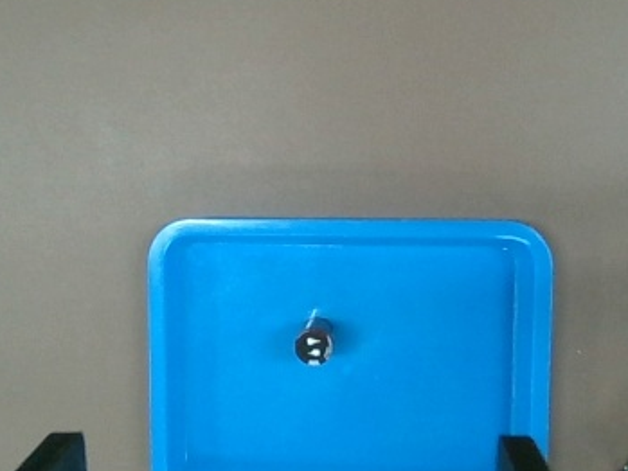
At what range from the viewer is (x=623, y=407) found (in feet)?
1.96

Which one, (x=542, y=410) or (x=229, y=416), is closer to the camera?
(x=542, y=410)

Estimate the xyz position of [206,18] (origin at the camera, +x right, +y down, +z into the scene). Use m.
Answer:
(-0.093, -0.188, 0.599)

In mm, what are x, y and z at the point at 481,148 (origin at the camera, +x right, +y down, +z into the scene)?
(143, -75, 588)

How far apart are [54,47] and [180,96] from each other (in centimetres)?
12.1

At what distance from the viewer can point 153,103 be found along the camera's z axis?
0.61 meters

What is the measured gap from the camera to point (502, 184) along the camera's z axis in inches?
23.20

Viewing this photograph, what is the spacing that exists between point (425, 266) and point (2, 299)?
1.247 ft

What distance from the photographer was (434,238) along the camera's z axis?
575mm

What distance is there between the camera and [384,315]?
0.61 m

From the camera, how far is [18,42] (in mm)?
616

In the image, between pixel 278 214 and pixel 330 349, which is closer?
pixel 330 349

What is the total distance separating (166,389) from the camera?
606mm

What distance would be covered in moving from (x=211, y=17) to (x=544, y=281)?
359 mm

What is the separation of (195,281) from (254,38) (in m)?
0.22

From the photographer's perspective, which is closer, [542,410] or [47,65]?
[542,410]

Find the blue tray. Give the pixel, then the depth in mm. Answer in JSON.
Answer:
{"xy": [290, 455], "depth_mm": 625}

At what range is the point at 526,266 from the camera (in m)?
0.57
